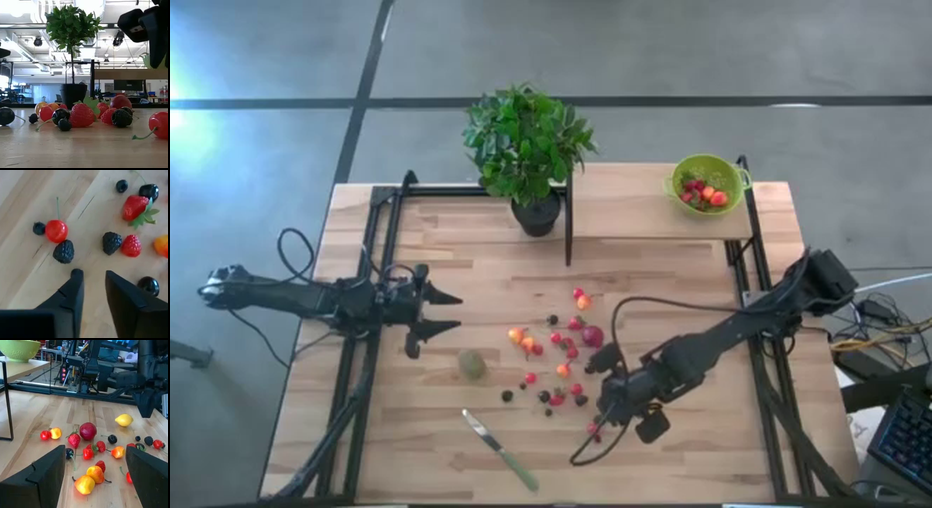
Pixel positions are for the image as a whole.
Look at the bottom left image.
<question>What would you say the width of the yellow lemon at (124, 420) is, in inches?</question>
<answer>About 1.9 inches.</answer>
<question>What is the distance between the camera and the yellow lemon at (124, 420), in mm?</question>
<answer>Estimated at 518 millimetres.</answer>
